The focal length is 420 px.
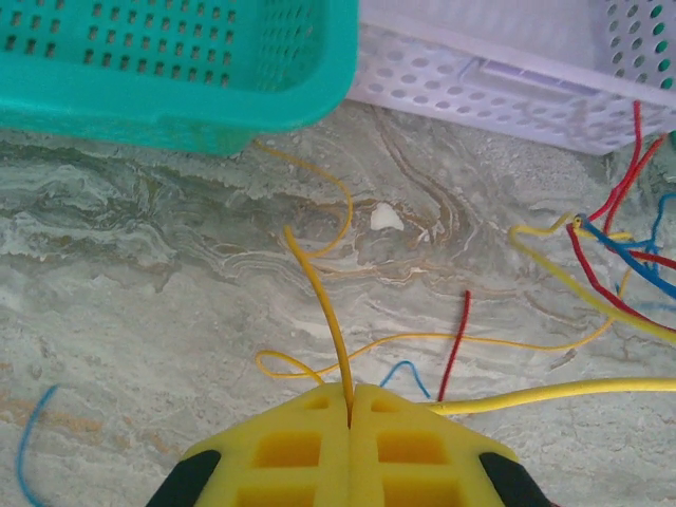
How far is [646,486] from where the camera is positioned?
26.3 cm

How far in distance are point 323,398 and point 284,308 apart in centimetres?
14.6

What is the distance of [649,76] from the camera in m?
0.283

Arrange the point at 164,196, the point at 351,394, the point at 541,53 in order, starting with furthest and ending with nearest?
the point at 541,53, the point at 164,196, the point at 351,394

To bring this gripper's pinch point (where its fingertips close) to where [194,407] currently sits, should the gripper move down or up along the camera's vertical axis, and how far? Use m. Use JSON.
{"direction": "down", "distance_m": 0.041}

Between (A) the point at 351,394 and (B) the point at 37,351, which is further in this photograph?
(B) the point at 37,351

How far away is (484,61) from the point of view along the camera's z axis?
0.655ft

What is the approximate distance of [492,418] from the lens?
245mm

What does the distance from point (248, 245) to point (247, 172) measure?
0.141 ft

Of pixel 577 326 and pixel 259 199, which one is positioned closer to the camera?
pixel 259 199

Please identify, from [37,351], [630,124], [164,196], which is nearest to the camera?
[37,351]

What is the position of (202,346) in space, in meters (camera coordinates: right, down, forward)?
(-0.072, 0.047, 0.211)

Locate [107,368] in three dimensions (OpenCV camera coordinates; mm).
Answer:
(-113, 55, 197)

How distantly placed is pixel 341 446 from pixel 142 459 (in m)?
0.172

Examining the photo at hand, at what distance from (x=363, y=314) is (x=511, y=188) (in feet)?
0.460

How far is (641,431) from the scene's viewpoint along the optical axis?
0.271 m

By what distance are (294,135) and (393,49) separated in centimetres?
7.9

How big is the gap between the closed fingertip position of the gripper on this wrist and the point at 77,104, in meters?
0.112

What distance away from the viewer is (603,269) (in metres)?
0.293

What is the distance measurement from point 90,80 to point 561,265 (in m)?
0.283

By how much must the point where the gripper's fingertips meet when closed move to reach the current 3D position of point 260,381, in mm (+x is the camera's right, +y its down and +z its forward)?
(-44, 31, 122)

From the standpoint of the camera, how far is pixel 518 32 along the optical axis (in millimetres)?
317

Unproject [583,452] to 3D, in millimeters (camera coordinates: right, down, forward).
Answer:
(150, 124, 256)

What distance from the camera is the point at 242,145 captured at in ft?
0.699

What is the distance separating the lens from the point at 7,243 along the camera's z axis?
0.198m

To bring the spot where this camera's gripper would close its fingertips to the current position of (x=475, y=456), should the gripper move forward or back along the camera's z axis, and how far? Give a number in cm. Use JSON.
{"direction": "back", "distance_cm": 3.1}

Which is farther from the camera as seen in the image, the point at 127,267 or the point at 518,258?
the point at 518,258
